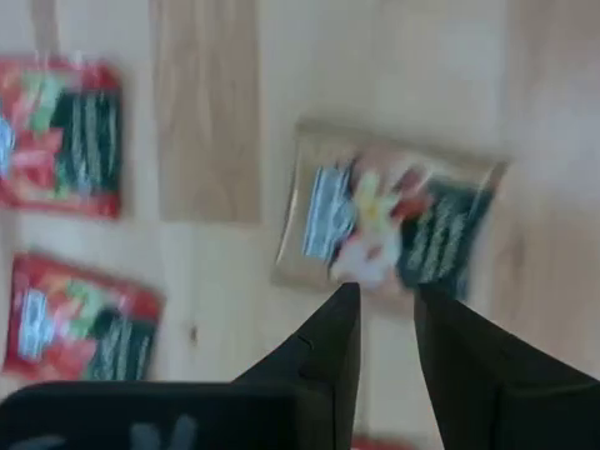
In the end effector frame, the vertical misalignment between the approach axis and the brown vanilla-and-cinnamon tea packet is 12 mm up.
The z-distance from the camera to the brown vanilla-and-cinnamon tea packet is 149 mm.
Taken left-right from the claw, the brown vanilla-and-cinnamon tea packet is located 4 mm right.
